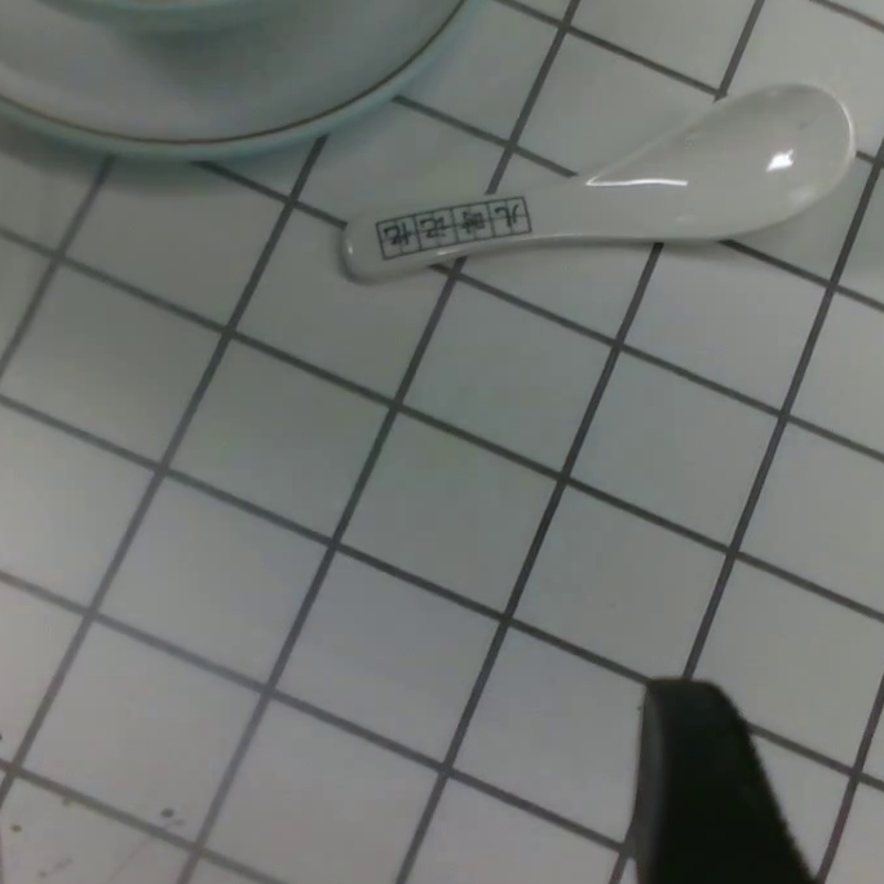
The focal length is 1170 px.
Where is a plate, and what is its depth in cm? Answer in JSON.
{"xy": [229, 93], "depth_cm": 30.8}
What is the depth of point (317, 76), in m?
0.311
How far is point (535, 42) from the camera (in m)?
0.332
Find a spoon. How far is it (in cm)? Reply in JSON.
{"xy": [734, 175], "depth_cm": 31.1}
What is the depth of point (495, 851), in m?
0.288
